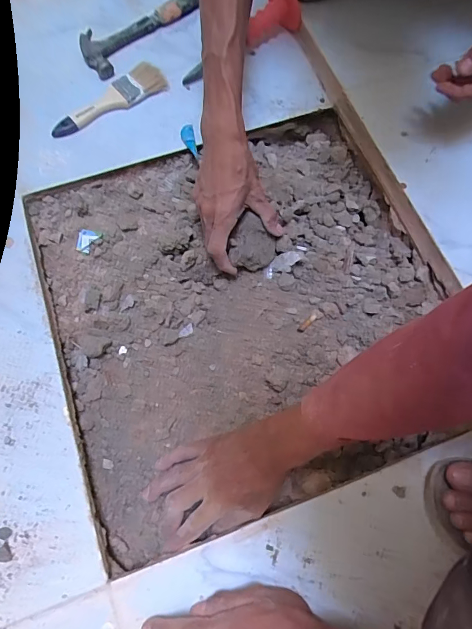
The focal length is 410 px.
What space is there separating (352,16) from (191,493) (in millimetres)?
813

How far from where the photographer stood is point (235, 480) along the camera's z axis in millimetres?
431

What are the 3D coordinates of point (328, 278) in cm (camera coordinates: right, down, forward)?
(12.9, -5.1, 57.2)

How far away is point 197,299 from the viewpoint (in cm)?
56.7

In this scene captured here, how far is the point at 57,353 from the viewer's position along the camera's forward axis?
1.666 ft

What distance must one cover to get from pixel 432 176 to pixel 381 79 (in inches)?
7.02

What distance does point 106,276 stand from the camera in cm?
57.4

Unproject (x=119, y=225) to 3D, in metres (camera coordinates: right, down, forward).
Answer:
(-0.171, -0.131, 0.597)

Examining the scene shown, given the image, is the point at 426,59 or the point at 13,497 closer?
the point at 13,497

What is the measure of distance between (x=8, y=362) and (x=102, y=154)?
32.8 centimetres

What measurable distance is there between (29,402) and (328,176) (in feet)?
1.720

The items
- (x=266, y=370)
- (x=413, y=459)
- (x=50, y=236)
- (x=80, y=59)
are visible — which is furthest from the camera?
(x=80, y=59)

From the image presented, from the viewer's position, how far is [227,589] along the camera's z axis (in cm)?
41.8

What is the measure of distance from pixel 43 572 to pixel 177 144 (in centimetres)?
56.8

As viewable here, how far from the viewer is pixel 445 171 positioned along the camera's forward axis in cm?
56.0

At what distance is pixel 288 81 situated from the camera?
0.661 m

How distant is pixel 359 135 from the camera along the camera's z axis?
0.602 m

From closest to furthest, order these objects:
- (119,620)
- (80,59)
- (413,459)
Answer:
(119,620)
(413,459)
(80,59)

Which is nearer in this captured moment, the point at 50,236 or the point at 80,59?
the point at 50,236

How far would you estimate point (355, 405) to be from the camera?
0.363 m

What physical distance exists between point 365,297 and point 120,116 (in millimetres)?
458

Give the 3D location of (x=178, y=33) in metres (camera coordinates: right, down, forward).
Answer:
(-0.098, -0.484, 0.702)

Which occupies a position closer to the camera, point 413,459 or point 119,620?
point 119,620
